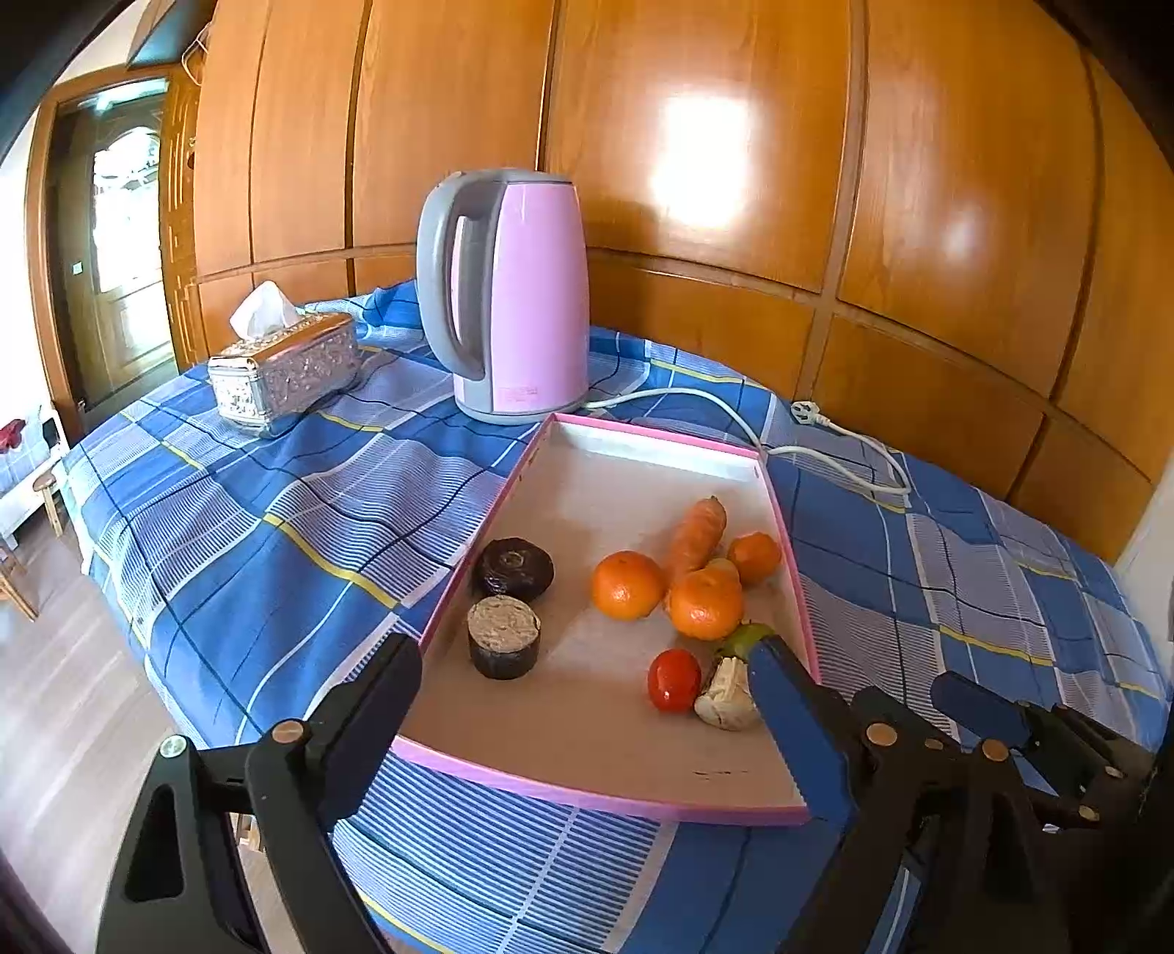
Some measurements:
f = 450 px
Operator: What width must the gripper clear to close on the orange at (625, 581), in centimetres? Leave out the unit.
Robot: 3.8
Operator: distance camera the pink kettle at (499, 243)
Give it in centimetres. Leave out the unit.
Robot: 32.4
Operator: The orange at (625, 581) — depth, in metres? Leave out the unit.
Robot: 0.230
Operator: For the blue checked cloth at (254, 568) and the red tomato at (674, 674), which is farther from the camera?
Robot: blue checked cloth
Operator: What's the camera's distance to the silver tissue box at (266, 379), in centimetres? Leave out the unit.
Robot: 36.7
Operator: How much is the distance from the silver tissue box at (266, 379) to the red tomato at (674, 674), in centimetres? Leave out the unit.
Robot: 45.8
